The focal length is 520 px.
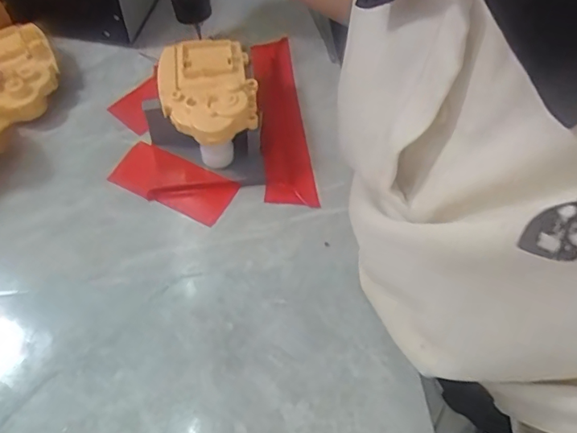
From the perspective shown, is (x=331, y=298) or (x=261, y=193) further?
(x=261, y=193)

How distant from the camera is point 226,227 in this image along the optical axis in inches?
15.85

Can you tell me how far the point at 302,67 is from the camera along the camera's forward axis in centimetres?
49.7

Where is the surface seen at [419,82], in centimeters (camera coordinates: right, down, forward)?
(5.7, -5.9, 23.2)

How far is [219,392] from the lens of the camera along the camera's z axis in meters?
0.337

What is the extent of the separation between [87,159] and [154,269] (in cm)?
12.6

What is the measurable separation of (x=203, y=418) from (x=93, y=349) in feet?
0.293

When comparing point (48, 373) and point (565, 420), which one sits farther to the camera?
point (48, 373)

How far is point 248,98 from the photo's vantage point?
391mm

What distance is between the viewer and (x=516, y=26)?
6.51 inches

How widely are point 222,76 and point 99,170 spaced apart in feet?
0.432

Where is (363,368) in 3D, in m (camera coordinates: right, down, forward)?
(0.049, 0.100, 0.347)

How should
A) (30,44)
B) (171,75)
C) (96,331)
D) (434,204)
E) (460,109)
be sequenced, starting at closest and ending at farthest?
(460,109) → (434,204) → (96,331) → (171,75) → (30,44)

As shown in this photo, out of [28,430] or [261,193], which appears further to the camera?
[261,193]

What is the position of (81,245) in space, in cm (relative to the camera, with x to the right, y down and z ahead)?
(-15.7, 2.2, 39.1)

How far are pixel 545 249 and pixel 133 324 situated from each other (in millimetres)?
274

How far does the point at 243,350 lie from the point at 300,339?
0.130 ft

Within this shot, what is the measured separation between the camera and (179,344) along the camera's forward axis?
1.159 feet

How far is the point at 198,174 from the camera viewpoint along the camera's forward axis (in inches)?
16.97

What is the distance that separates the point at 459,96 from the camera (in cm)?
21.7

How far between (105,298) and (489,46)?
0.297 m

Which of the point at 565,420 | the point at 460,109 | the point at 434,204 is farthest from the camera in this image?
the point at 565,420

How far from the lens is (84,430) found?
0.322 m
